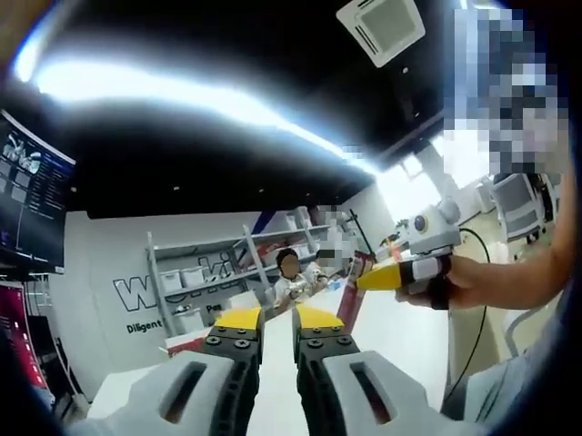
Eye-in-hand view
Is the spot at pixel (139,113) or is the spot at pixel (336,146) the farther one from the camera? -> The spot at pixel (336,146)
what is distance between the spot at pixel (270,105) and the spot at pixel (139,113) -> 154 cm
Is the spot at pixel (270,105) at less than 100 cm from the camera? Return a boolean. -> False
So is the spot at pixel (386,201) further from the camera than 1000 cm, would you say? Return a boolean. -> False
